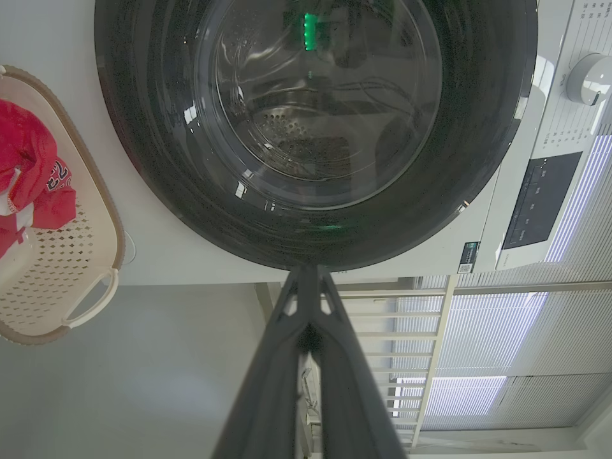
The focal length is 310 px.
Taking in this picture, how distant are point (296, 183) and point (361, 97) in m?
0.159

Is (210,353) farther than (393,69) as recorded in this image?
Yes

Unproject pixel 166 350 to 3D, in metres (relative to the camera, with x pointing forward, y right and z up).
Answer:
(0.895, -0.410, -0.357)

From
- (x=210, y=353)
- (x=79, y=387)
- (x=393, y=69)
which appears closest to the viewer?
(x=393, y=69)

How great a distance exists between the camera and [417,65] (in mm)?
397

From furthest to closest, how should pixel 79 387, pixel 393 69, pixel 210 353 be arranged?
pixel 210 353 → pixel 79 387 → pixel 393 69

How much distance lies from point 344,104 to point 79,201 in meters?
0.438

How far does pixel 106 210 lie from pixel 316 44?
0.405m

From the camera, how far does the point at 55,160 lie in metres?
0.407

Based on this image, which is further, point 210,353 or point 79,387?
point 210,353

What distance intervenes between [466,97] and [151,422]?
1.028 metres

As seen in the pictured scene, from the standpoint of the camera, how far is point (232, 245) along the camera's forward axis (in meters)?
0.490

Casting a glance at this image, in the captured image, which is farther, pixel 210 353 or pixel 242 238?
pixel 210 353

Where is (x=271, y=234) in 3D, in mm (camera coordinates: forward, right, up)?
(516, -55, -9)

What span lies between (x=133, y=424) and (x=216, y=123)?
2.490 ft

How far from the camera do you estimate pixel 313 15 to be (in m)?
0.383

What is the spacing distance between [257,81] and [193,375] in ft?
3.300

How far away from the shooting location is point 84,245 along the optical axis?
1.685ft

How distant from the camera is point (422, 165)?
45.3 cm

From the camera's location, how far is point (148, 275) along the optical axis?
0.570 metres

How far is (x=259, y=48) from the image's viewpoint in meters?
0.408

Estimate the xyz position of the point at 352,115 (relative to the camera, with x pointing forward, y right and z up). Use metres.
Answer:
(0.461, 0.070, 0.167)

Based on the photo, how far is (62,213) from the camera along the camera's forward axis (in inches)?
18.34
